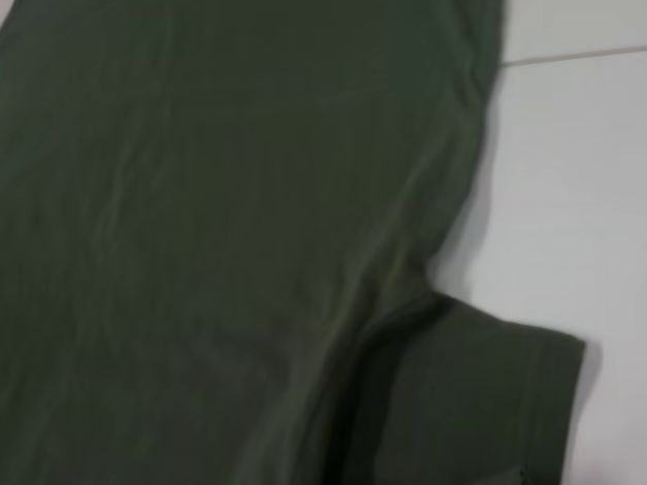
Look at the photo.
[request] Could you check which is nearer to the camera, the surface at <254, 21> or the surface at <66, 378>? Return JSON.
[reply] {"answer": "surface at <66, 378>"}
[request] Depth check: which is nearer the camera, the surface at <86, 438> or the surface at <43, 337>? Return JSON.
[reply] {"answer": "surface at <86, 438>"}
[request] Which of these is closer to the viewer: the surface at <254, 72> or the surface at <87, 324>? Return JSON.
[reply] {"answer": "surface at <87, 324>"}
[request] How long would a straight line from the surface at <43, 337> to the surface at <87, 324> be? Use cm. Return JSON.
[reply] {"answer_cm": 3.3}
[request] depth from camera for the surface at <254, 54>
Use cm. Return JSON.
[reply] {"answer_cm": 46.6}
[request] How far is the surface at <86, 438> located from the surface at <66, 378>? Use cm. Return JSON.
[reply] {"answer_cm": 4.5}
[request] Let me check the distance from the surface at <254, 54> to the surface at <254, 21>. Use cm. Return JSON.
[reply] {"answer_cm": 3.9}
